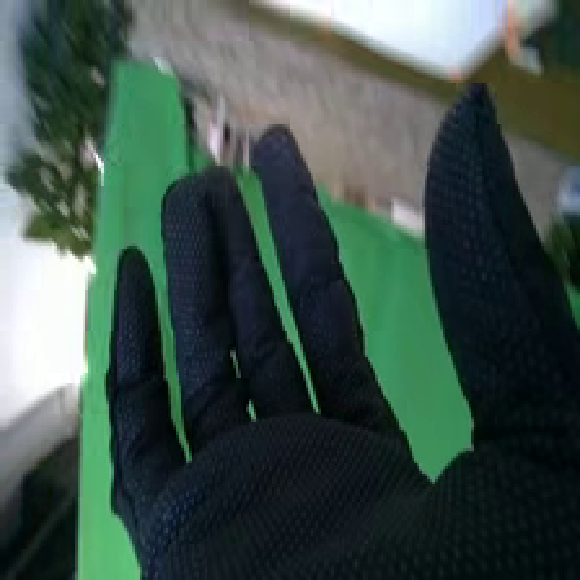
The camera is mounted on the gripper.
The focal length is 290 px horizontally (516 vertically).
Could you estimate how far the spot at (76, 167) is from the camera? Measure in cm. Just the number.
241.5
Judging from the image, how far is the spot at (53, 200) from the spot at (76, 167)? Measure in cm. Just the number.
24.0
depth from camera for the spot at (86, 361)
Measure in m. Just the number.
0.885
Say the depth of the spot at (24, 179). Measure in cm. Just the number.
231.3
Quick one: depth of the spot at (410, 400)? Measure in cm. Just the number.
91.1
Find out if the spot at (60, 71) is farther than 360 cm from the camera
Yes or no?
no
